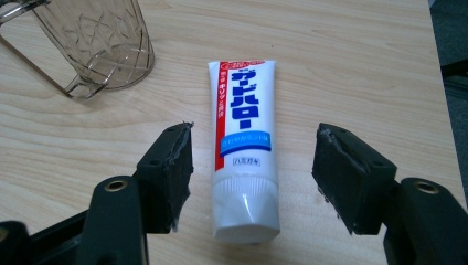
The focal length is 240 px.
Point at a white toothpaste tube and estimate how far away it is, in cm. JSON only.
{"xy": [244, 189], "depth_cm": 12.4}
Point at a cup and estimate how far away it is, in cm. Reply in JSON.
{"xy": [95, 29], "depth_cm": 16.8}
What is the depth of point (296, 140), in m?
0.18
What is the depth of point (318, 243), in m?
0.14
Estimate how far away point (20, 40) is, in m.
0.27
